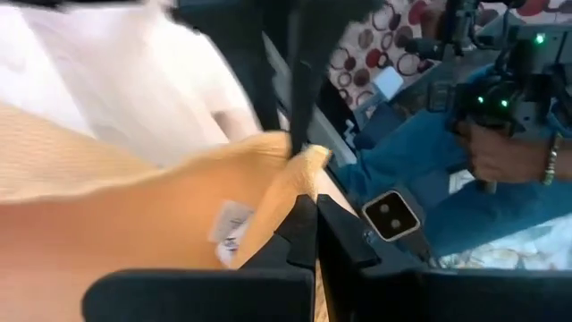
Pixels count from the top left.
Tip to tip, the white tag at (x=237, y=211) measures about 0.028 m.
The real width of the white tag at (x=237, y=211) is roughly 0.013 m.
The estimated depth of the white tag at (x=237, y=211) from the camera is 0.171 m.
